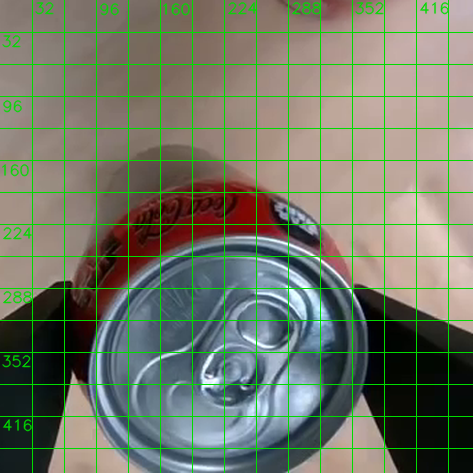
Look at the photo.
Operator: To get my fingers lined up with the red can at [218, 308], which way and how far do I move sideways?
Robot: That's 0.3 cm left.
